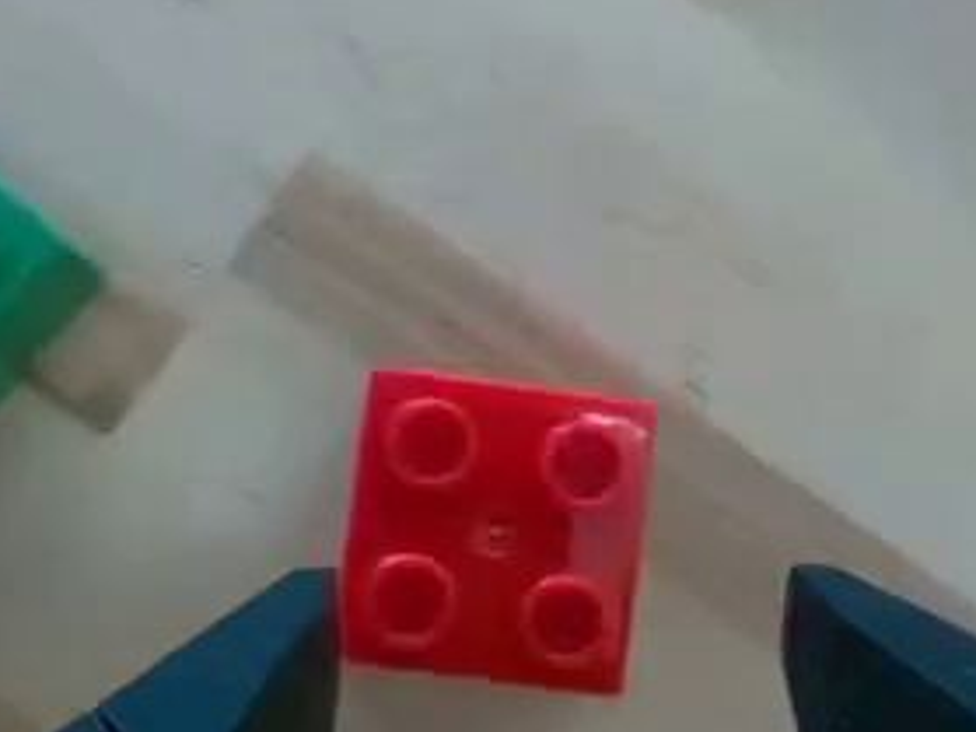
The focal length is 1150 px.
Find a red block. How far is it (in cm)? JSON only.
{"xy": [501, 464], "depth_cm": 12.0}
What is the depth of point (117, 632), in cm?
13.7
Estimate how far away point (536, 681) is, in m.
0.118
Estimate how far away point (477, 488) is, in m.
0.119
